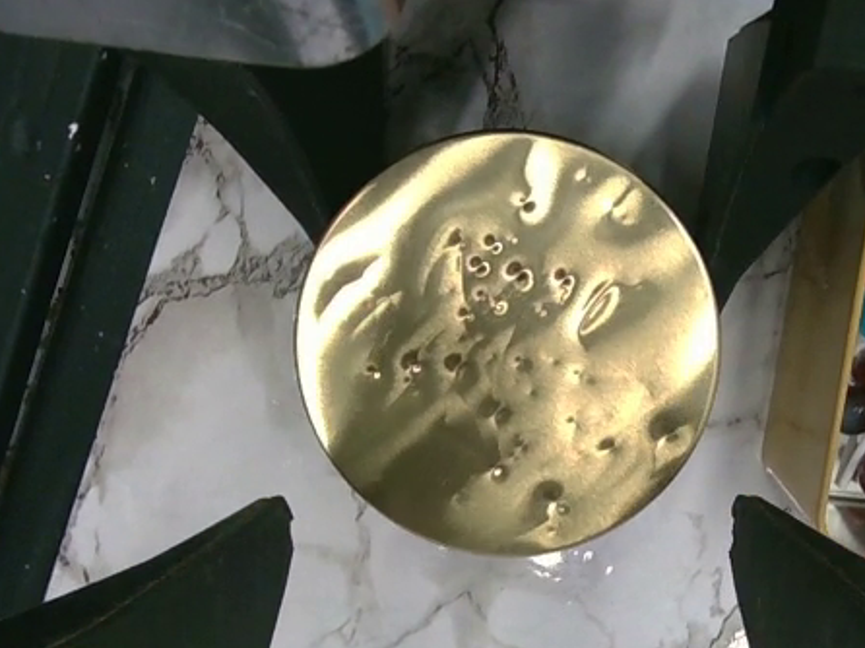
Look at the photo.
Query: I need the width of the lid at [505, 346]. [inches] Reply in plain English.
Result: To grasp the lid at [505, 346], the gripper must open about 3.1in.
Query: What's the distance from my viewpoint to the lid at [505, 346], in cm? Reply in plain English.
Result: The lid at [505, 346] sits 14.4cm from the camera.
